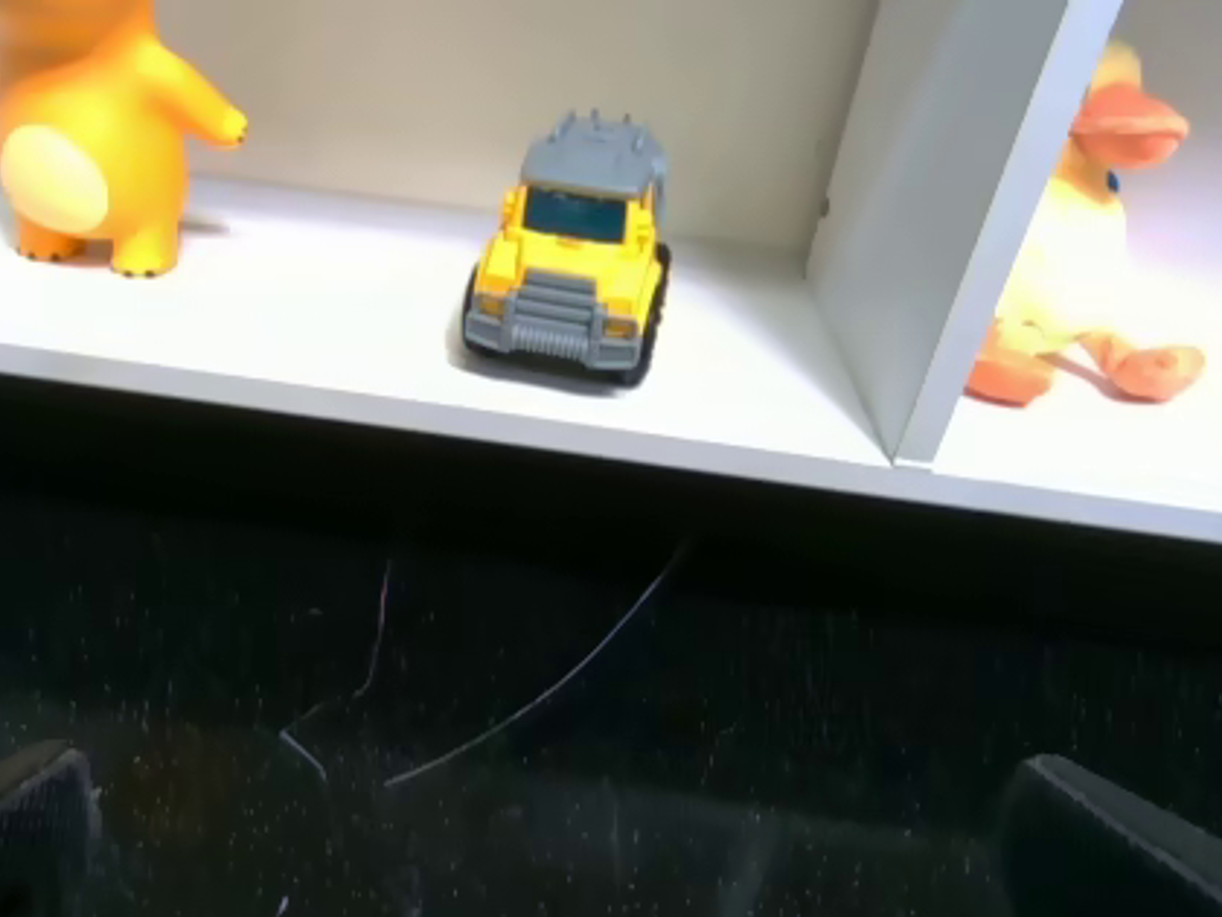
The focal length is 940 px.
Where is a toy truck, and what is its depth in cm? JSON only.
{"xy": [568, 248], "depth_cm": 29.3}
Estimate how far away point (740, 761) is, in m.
0.314
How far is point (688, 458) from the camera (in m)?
0.300
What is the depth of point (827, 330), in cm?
38.0
